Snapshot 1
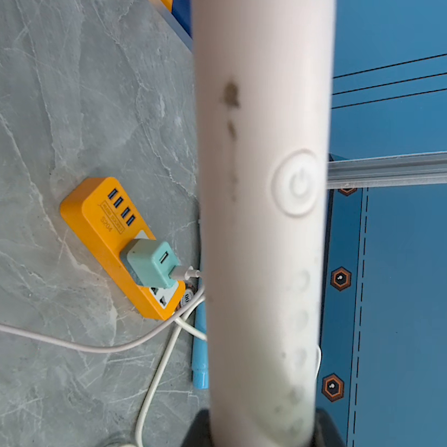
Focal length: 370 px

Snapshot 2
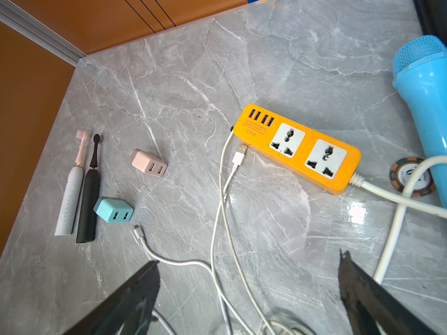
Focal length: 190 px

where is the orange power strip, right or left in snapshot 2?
right
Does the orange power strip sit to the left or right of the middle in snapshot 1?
left
